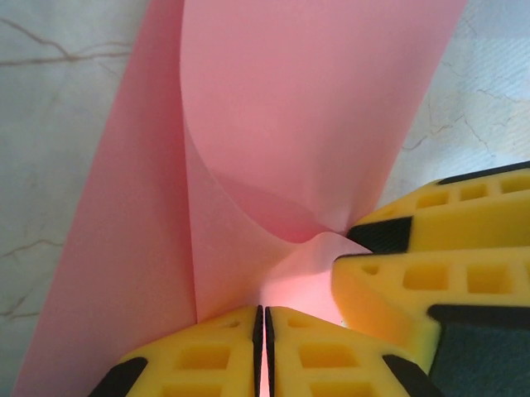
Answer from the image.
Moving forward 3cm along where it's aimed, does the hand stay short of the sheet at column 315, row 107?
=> no
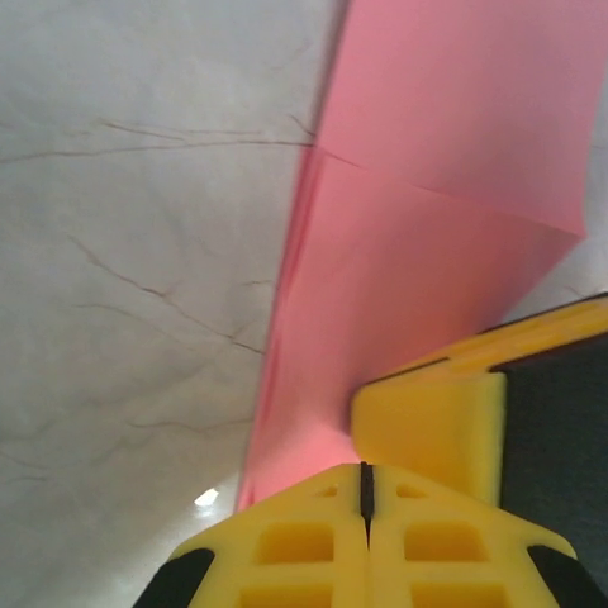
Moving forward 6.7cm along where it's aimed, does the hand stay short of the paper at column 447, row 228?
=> no
